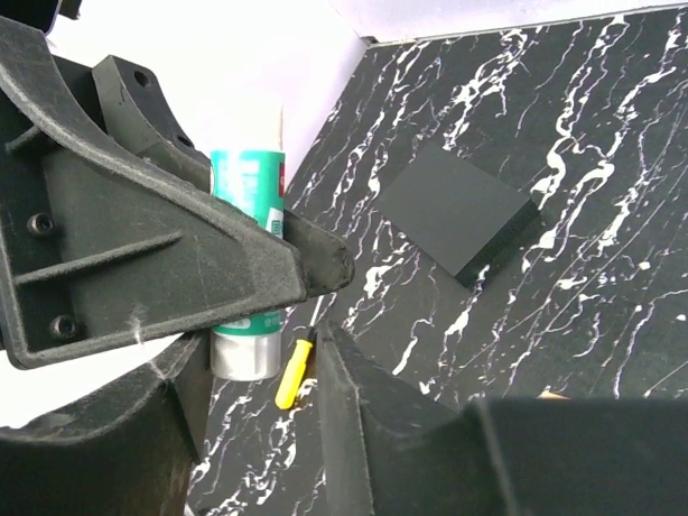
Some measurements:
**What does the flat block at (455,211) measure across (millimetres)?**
99mm

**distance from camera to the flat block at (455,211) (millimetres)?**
It's about 495mm away.

